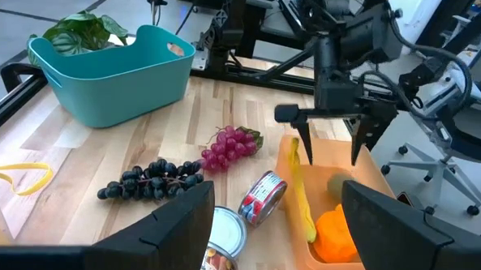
Relative to where the gripper currently aims, the yellow banana at (308, 226) lies 2.6 inches to the right and 7.6 inches down.
From where the picture was taken, the silver can at (262, 199) is about 14.8 inches away.
In image space, the end effector points at the silver can at (262, 199) after moving down.
The gripper's remaining advance to be level with the yellow banana at (308, 226) is 9.0 inches.
